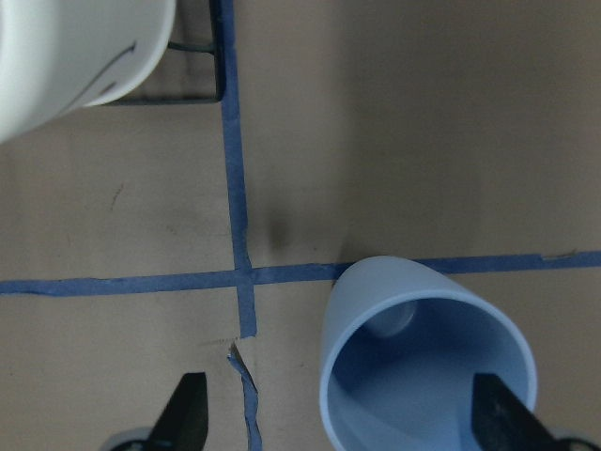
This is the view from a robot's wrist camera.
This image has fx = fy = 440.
Does the cup seen at (408, 340) lie left or right of the jaws?
=> Right, judging by the image.
How far does the hand have to reach forward to get level with the cup seen at (408, 340), in millimetres?
=> Approx. 93 millimetres.
